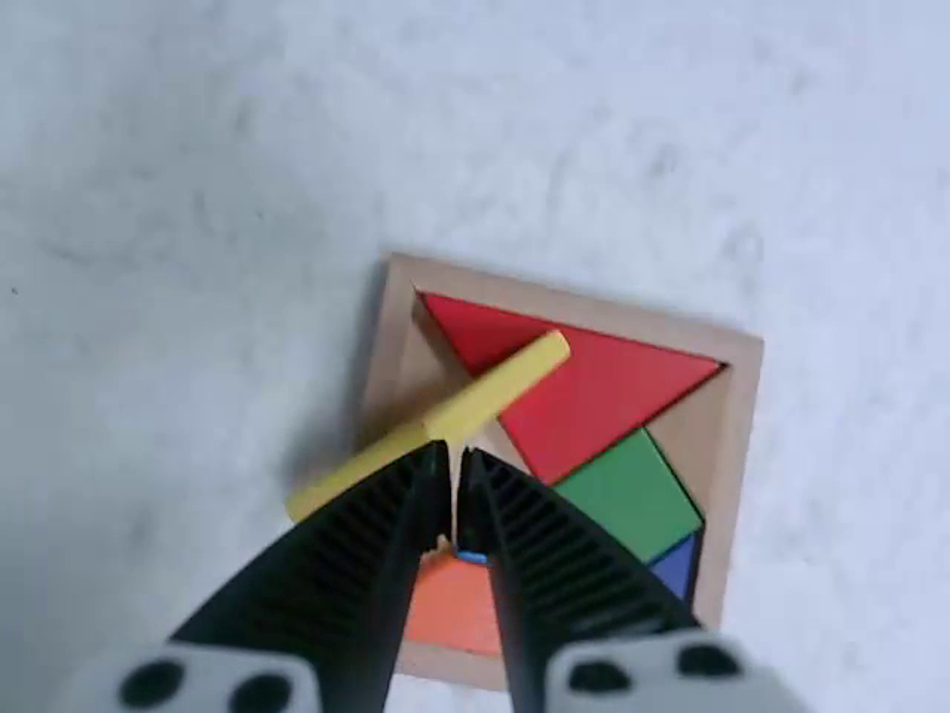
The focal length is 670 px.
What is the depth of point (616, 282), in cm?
21.1
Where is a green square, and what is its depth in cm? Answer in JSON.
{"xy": [625, 489], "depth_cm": 19.8}
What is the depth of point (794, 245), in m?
0.217
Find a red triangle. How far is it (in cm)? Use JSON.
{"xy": [615, 382], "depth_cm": 20.2}
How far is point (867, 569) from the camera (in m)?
0.215
